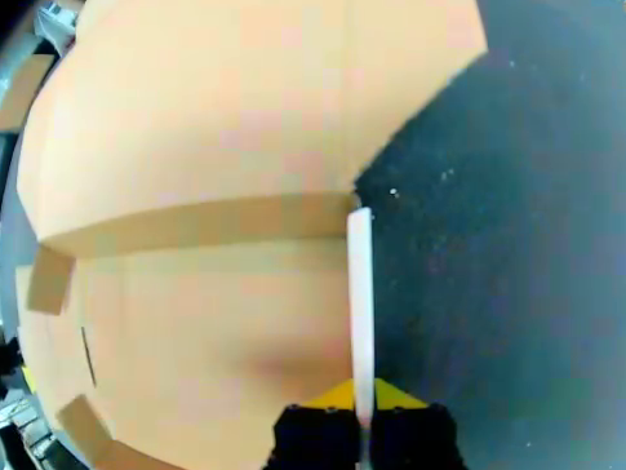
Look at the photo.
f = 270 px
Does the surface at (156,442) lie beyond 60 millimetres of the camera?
Yes.
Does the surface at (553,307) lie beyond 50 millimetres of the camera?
Yes.
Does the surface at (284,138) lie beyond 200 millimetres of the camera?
No.
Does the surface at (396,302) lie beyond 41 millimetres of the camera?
Yes.
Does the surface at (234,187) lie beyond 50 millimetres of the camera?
Yes.
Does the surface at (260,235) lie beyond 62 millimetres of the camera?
Yes.
